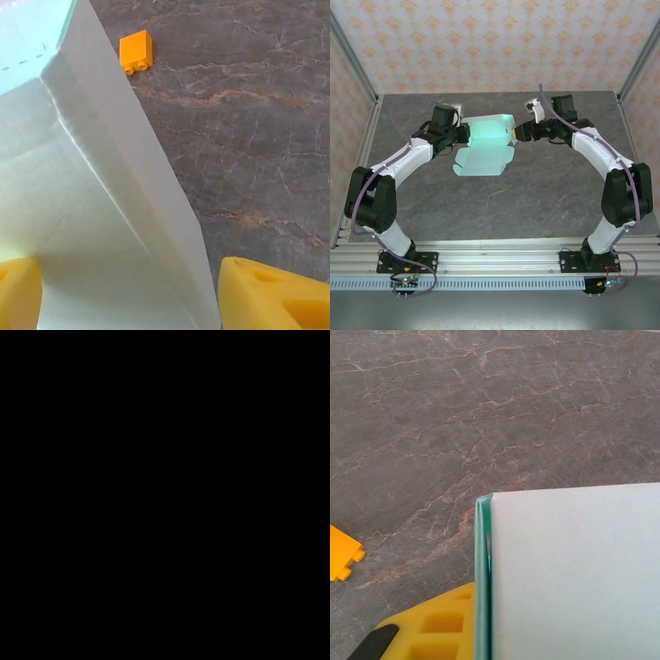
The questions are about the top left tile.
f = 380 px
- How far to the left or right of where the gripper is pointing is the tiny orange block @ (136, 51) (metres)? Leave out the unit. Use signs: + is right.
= 0.008
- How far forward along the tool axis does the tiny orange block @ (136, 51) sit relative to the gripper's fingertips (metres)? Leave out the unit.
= 0.320
